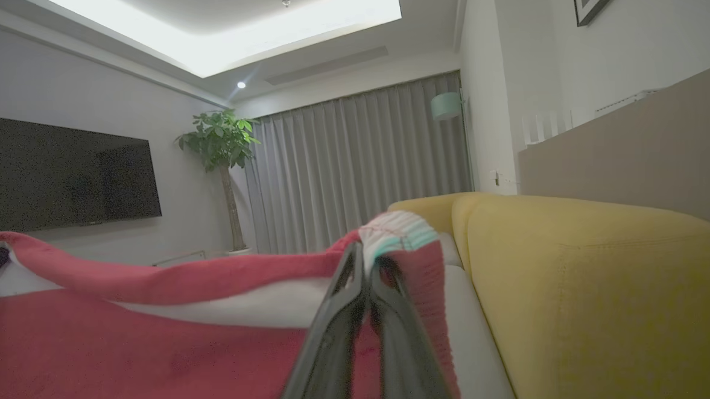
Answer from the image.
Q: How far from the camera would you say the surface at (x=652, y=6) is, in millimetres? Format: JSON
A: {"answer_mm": 875}
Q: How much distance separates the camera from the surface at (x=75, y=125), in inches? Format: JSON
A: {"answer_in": 93.8}
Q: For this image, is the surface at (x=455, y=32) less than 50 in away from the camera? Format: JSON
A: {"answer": false}
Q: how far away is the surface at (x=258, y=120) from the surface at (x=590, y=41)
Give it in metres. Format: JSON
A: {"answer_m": 3.857}
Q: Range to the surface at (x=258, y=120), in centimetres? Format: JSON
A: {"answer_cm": 428.6}
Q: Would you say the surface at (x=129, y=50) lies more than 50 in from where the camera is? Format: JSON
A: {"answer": true}
